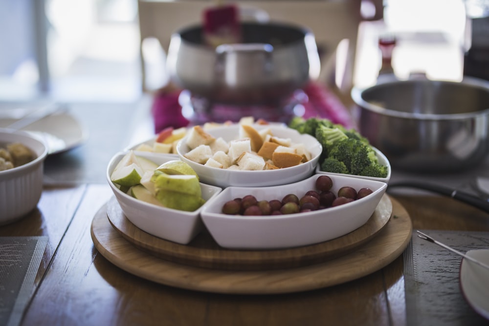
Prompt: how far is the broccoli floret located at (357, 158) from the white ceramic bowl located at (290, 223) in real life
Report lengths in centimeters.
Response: 14.8 centimeters

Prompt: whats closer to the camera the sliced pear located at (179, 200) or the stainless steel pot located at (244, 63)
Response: the sliced pear

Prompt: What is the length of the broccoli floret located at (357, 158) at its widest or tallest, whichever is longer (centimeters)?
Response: 6.7 centimeters

